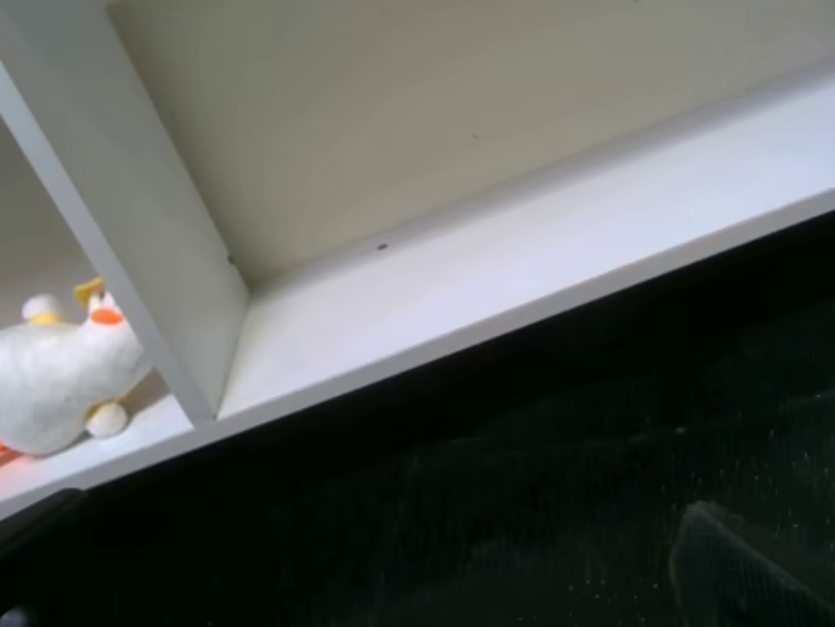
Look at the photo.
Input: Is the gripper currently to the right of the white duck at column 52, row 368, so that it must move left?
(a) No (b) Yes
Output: b
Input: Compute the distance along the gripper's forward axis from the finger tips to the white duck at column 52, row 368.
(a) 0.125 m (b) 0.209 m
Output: b
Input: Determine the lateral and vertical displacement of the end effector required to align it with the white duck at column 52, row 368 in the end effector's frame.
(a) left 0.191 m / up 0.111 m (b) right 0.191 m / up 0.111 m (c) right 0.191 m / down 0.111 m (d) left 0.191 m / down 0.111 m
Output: d
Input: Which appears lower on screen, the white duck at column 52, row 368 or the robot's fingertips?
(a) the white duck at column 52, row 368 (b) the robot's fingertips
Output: b
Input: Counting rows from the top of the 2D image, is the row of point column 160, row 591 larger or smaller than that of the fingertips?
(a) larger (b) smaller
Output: a
